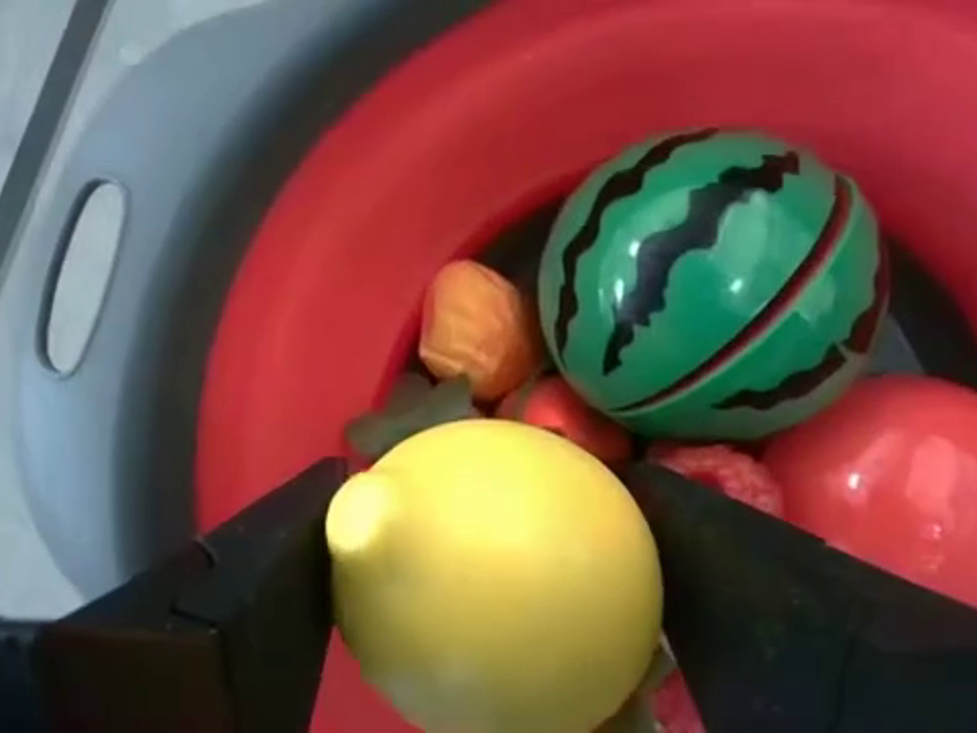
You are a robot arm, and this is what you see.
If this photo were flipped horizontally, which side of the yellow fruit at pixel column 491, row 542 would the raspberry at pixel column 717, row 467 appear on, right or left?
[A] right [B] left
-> B
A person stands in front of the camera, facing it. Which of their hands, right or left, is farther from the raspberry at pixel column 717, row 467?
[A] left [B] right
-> B
